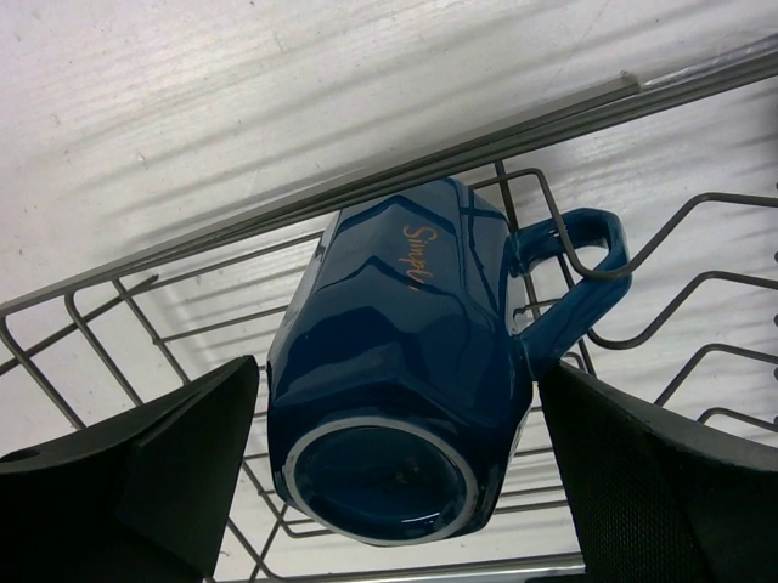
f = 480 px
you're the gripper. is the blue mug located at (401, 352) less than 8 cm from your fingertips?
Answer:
yes
